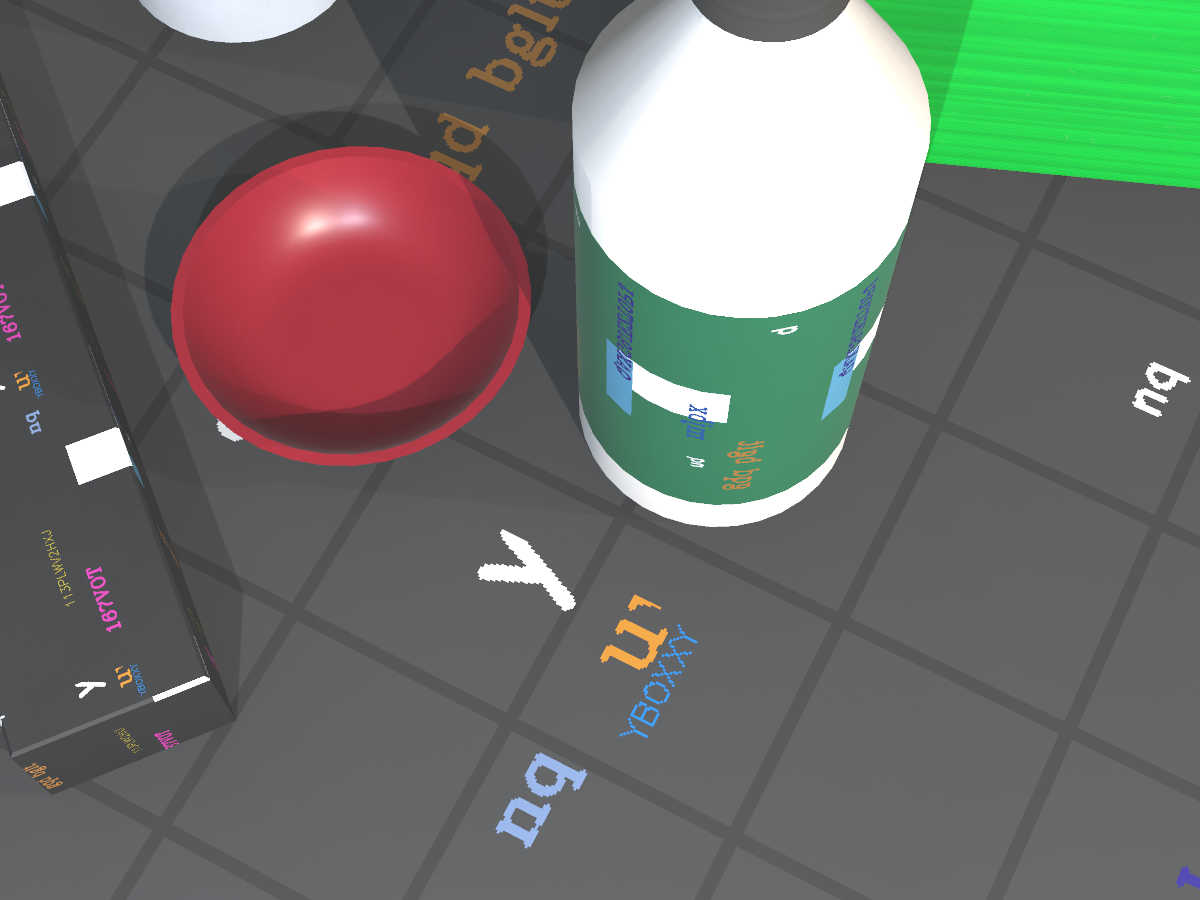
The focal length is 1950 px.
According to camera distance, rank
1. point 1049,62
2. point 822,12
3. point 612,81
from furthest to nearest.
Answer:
point 1049,62 → point 612,81 → point 822,12

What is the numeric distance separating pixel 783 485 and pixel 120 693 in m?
0.161

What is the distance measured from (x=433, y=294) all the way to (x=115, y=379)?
0.085 metres

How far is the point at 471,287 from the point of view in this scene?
50.2cm

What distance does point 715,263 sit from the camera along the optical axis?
1.191 ft

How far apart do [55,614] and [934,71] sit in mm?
250

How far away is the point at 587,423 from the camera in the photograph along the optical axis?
1.580ft

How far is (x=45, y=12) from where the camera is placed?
21.49 inches

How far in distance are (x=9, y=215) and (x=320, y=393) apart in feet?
0.287

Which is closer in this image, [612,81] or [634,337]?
[612,81]

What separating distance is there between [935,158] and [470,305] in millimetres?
132

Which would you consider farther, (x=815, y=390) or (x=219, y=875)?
(x=219, y=875)

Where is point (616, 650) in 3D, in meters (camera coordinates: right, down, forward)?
(0.004, 0.049, 0.472)

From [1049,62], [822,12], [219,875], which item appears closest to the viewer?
[822,12]

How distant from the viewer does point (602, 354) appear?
1.410 ft

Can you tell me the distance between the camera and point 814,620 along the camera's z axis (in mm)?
475

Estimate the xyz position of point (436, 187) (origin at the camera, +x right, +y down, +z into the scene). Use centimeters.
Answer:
(-4.2, -6.8, 50.1)

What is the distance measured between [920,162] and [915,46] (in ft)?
0.388

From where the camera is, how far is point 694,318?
1.261 feet

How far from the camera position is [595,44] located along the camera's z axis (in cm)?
38.1

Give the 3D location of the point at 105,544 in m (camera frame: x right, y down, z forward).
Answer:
(-0.113, 0.022, 0.444)

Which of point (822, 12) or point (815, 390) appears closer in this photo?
point (822, 12)

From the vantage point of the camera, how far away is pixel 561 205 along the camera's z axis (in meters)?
0.521
